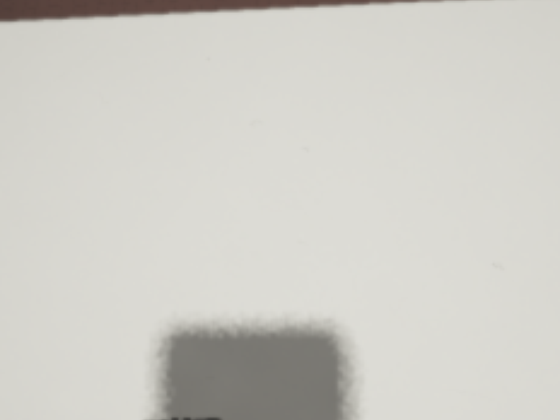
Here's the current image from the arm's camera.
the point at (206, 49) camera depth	277 mm
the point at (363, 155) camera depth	256 mm
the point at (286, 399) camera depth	228 mm
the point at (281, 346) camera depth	234 mm
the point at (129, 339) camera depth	238 mm
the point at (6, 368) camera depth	237 mm
